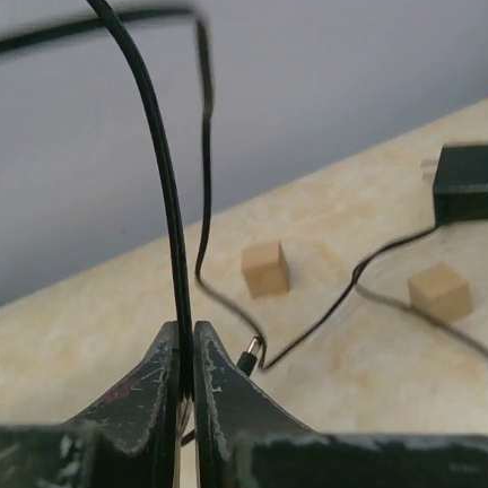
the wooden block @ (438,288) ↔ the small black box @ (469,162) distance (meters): 0.142
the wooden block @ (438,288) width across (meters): 0.033
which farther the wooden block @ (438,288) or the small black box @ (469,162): small black box
